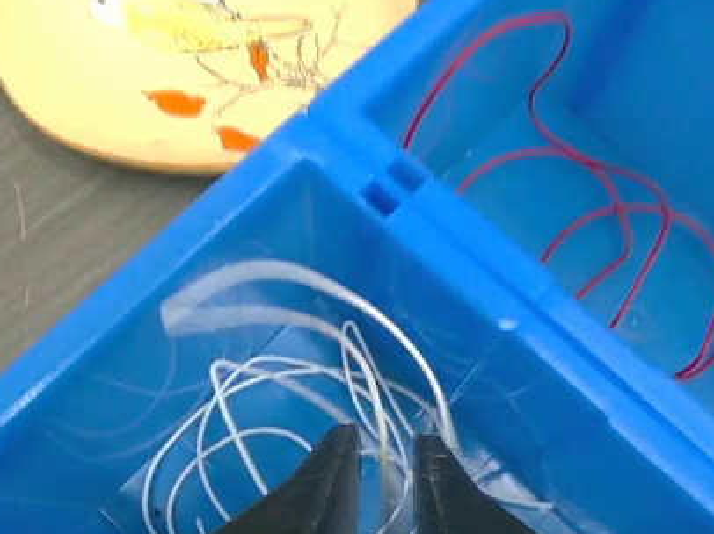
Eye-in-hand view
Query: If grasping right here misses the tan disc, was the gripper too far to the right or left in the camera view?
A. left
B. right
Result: B.
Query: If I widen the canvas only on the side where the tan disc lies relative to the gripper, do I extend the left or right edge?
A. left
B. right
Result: A.
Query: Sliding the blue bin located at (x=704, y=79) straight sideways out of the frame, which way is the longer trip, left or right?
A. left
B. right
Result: A.
